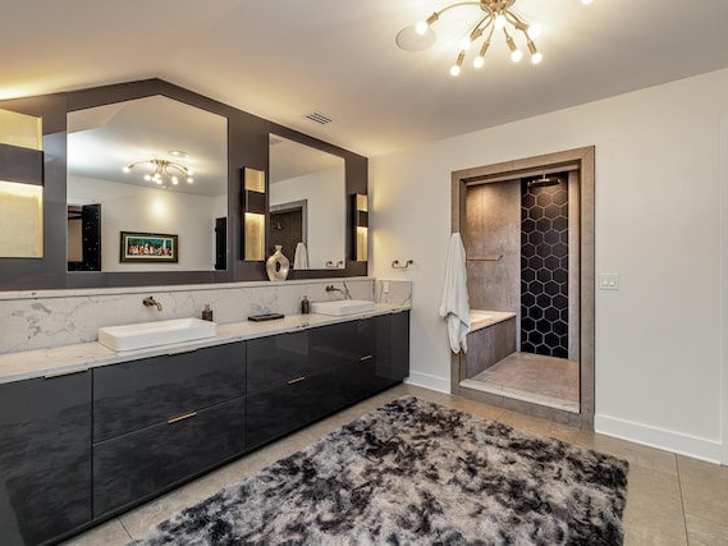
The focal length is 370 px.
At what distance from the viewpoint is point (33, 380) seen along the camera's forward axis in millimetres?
1557

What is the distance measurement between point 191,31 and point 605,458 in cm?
343

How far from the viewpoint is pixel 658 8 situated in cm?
168

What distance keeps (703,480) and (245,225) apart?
337 cm

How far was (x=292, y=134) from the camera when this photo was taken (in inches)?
128

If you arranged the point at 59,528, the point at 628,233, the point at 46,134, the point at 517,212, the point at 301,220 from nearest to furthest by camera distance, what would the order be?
1. the point at 59,528
2. the point at 46,134
3. the point at 628,233
4. the point at 301,220
5. the point at 517,212

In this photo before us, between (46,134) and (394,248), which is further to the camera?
(394,248)

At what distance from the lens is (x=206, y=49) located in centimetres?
207

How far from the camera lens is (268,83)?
96.8 inches

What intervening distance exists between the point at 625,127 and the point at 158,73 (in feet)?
10.3

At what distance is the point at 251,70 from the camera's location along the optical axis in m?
2.30

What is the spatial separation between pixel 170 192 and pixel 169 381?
50.8 inches

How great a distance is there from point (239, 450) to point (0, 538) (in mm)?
1042

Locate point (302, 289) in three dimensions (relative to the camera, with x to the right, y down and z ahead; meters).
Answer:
(-0.55, 0.15, 3.29)

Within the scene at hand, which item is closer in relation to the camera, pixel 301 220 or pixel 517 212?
pixel 301 220

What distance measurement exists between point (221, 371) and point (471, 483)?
1.56 metres

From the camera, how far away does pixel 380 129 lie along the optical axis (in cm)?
326

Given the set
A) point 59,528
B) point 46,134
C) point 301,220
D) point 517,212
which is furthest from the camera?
point 517,212

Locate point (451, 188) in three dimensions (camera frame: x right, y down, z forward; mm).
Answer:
(825, -799, 3456)

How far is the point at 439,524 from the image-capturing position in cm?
173

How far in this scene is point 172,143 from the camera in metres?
2.53

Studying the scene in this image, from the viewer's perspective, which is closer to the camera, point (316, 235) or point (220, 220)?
point (220, 220)

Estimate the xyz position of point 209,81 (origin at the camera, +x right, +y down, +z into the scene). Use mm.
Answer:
(-1007, -1250, 2417)
